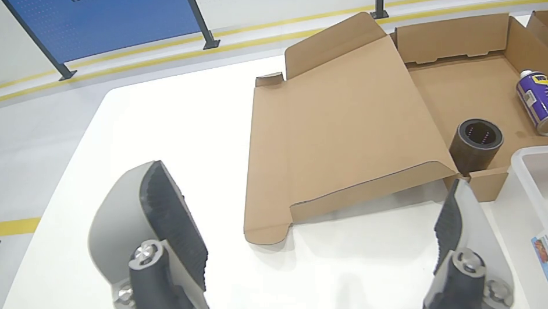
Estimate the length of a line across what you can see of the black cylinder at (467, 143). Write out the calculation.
True span ≈ 5.0 cm
Edges: (454, 135), (492, 158)
Apparent span = √((492 − 454)² + (158 − 135)²) = 44 px
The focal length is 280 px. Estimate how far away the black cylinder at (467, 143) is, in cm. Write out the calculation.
Distance = focal length × true span / apparent span = 280 × 5.0 / 44 = 31.8 cm
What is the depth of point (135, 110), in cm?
57.7
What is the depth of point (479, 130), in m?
0.332
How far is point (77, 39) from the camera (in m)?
2.379
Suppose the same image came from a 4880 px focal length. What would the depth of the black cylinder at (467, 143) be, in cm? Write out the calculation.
Distance = focal length × true span / apparent span = 4880 × 5.0 / 44 = 554.5 cm
